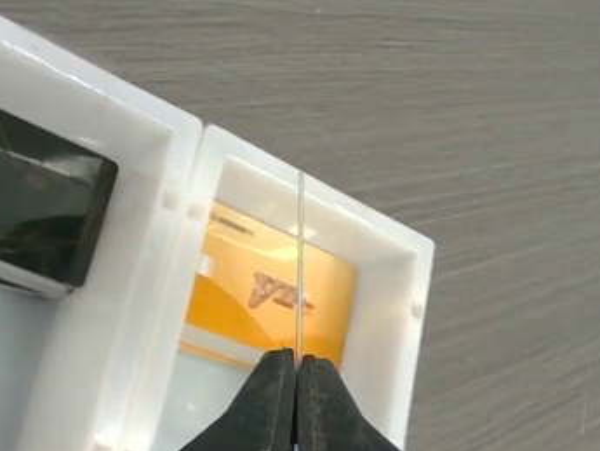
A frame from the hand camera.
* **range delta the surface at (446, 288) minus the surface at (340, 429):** 34.4 cm
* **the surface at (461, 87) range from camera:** 49.0 cm
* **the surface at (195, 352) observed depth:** 32.1 cm
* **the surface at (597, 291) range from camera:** 53.5 cm
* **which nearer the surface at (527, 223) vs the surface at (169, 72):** the surface at (169, 72)
